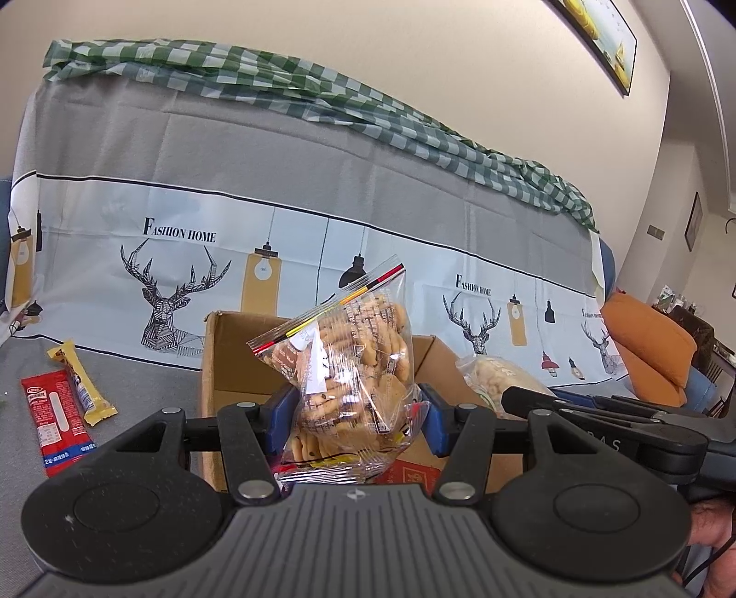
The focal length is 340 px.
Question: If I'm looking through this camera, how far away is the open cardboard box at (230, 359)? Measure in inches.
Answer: Approximately 13.5 inches

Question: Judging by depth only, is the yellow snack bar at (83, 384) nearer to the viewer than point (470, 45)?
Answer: Yep

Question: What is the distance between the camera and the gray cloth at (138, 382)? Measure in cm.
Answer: Approximately 34.3 centimeters

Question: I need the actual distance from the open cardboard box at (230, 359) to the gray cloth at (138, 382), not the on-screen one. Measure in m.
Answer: Approximately 0.133 meters

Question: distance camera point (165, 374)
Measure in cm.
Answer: Approximately 37.5 centimeters

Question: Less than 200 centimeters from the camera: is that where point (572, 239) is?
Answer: Yep

